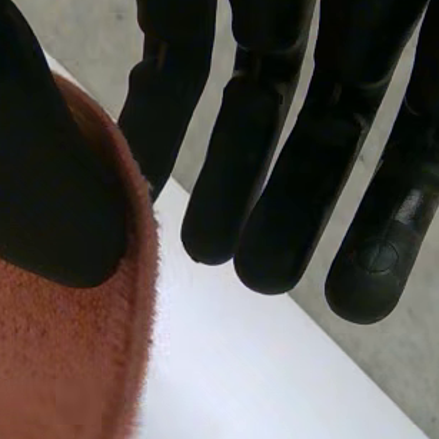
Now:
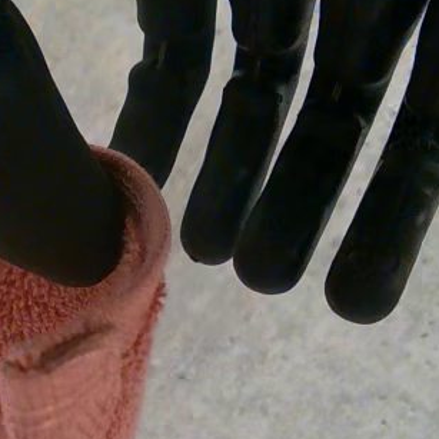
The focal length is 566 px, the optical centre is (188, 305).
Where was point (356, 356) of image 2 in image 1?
out of view
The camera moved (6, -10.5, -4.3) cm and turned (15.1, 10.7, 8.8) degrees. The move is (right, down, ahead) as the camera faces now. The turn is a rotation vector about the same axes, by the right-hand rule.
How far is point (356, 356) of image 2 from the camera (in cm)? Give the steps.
In image 1: out of view, so can't triangulate
Depth ≈ 64.4 cm
